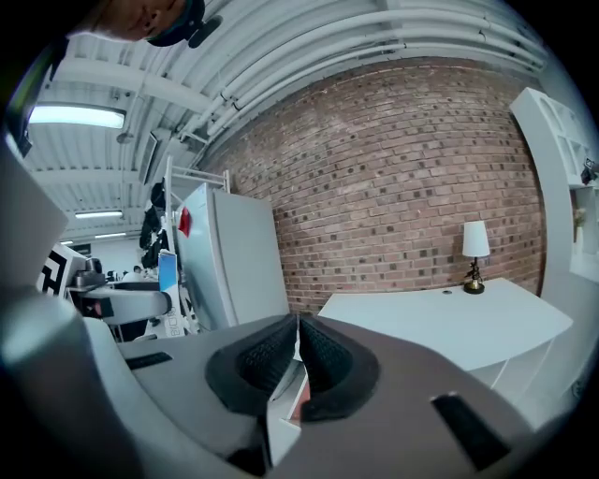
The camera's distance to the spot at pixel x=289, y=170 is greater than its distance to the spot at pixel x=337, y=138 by 197 mm.
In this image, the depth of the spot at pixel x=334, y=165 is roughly 870 mm.
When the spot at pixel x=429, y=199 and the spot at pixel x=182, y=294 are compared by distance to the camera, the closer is the spot at pixel x=429, y=199.
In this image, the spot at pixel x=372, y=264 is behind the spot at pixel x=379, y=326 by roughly 310 mm.
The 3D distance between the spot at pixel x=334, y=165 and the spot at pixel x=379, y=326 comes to 964 mm.
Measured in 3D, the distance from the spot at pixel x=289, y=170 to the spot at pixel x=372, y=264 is 906 mm.
